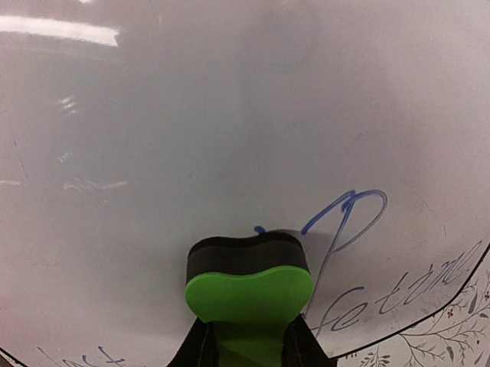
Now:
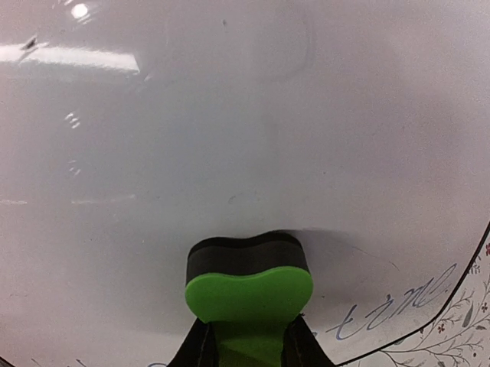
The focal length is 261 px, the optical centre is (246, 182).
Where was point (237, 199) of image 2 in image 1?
[362, 139]
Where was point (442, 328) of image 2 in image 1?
[451, 313]
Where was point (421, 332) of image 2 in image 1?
[433, 316]
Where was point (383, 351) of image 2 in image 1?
[400, 335]
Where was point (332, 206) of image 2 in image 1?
[422, 159]
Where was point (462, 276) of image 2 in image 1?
[482, 254]
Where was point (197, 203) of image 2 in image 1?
[327, 140]
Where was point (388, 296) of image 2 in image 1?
[431, 265]
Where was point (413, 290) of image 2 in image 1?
[448, 262]
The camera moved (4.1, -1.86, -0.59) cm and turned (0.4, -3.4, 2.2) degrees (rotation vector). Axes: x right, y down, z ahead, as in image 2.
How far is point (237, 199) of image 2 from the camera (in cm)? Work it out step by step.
Same point in image 1: (362, 139)
Lens distortion: too large to triangulate
Depth ≈ 7.6 cm
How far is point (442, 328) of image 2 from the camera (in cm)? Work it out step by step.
Same point in image 1: (451, 313)
Lens distortion: too large to triangulate
Depth ≈ 21.2 cm
